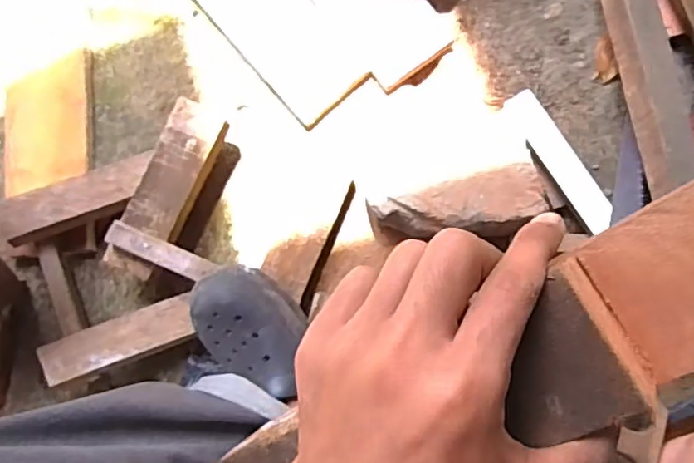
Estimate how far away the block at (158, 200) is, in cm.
75.1
